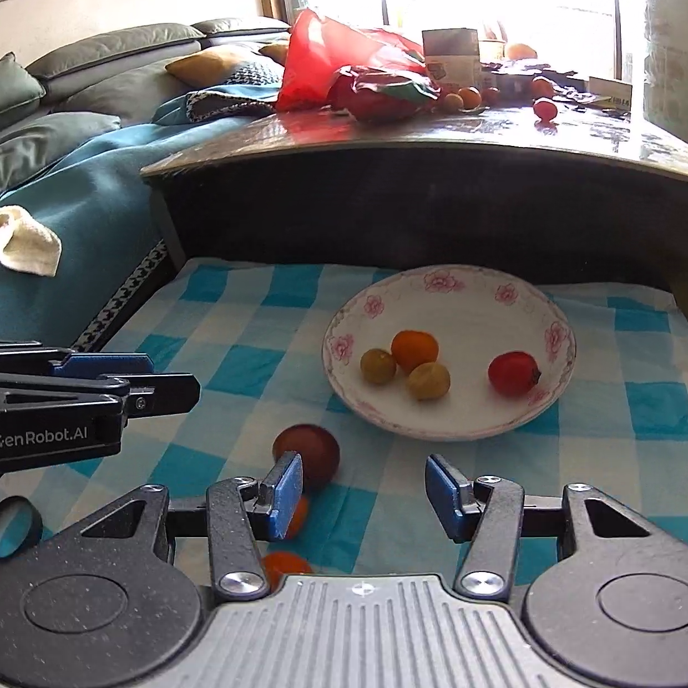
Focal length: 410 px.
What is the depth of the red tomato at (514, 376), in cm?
27.0
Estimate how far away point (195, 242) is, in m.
0.46
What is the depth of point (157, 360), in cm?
36.1
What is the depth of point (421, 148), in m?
0.30
